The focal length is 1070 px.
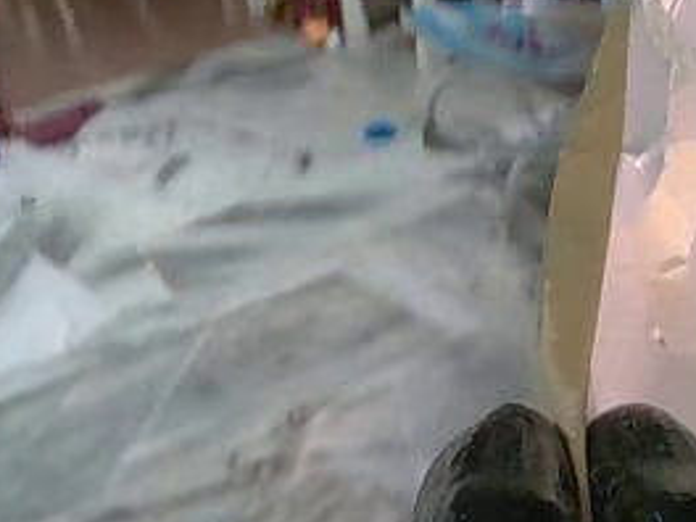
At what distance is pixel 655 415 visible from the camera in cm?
8.8

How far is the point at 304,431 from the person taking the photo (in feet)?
4.55

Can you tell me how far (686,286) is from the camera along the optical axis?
0.13 metres

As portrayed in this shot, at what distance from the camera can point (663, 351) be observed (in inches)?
4.94

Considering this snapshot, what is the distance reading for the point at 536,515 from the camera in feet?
0.23
